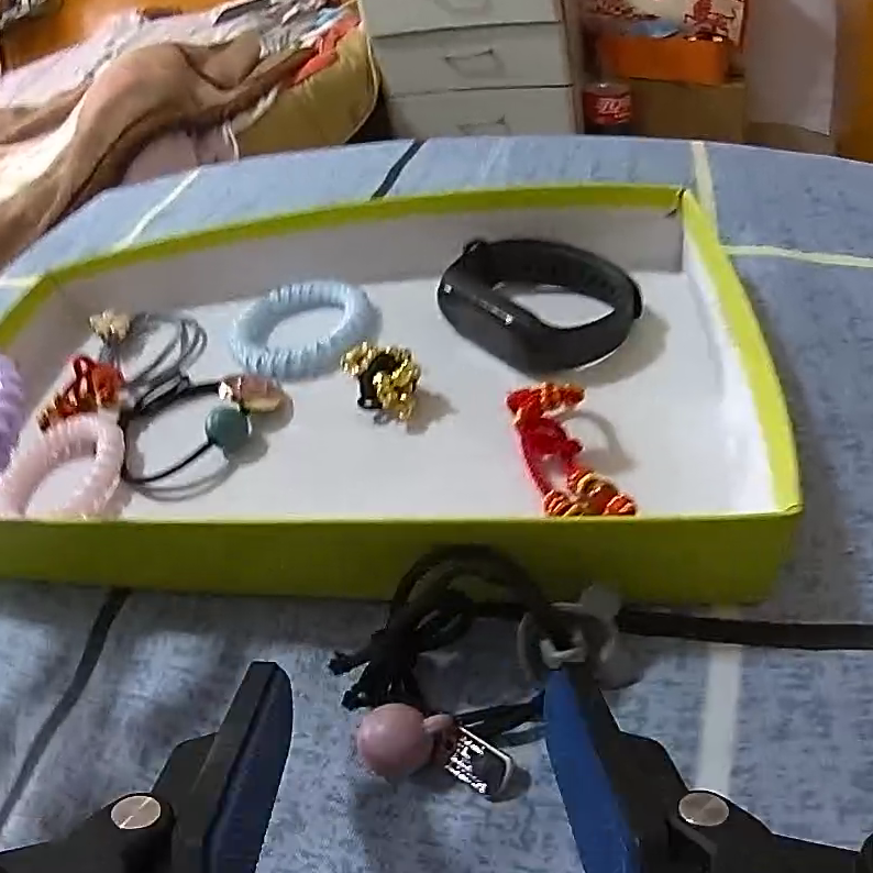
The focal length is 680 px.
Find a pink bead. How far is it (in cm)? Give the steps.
Pixel: (396, 738)
Edges: (366, 714), (430, 757)
Span in the image = sqrt((430 - 366)**2 + (757 - 714)**2) = 77 px
Actual span ~ 1.5 cm
Depth = focal length * actual span / span in the image = 680 * 1.5 / 77 = 13.2 cm
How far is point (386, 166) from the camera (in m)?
0.331
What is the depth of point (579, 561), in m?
0.134
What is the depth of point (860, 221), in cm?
23.2
